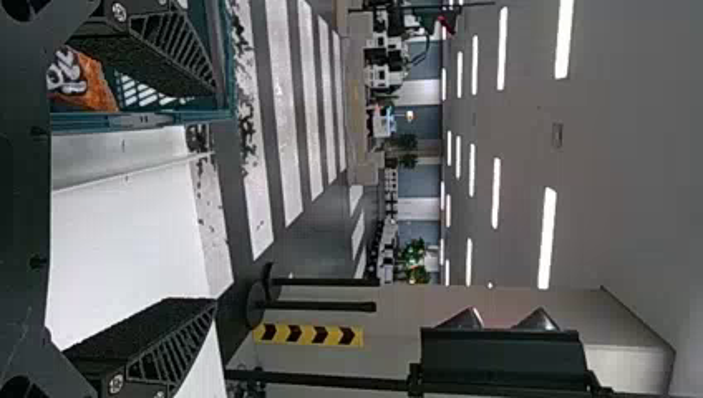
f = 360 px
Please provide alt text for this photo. A sideways view of a large indoor space with a striped floor, ceiling lights and a gripper beside a white surface.
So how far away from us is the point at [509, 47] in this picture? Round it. 539 cm.
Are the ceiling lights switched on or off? Switched on
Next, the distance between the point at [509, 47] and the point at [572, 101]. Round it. 241 cm.
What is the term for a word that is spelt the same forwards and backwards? A palindrome
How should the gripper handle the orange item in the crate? It should grasp the item gently and lift it clear of the crate's sides before moving it away.
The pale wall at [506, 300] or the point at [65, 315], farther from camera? The pale wall at [506, 300].
